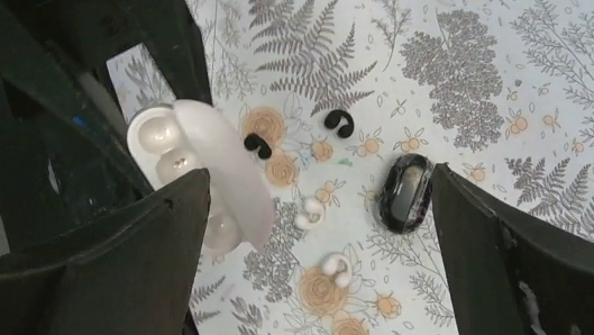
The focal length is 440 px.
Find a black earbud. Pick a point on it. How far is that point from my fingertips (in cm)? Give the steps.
Where the fingertips would meet: pixel (320, 178), depth ≈ 14.9 cm
Black earbud: pixel (261, 150), depth ≈ 38.2 cm
Forward = object depth - fingertip depth = 38.2 - 14.9 = 23.3 cm
Right of the fingertips ≈ -5.4 cm
Down from the fingertips ≈ 0.5 cm
Total distance = sqrt(forward^2 + right^2 + down^2) = sqrt(23.3^2 + (-5.4)^2 + 0.5^2) = 23.9 cm
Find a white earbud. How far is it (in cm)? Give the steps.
Location: (336, 265)
Opposite edges: (327, 256), (351, 280)
Size in the image = sqrt((351 - 327)^2 + (280 - 256)^2) = 34 px
True size ≈ 2.8 cm
Depth = focal length * true size / size in the image = 440 * 2.8 / 34 = 36.2 cm
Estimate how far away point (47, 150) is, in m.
0.404
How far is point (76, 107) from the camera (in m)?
0.155
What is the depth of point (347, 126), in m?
0.386
